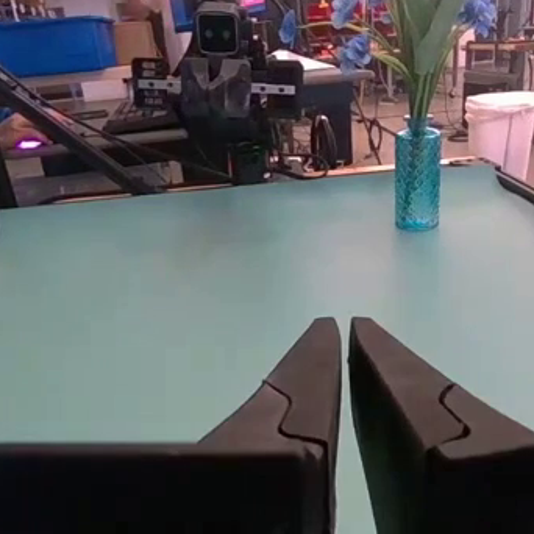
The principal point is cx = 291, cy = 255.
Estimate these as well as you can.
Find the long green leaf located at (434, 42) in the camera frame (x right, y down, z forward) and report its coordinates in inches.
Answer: (5.3, -8.2, 19.6)
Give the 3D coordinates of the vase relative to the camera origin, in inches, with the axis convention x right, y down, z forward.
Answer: (5.0, -4.7, 21.1)
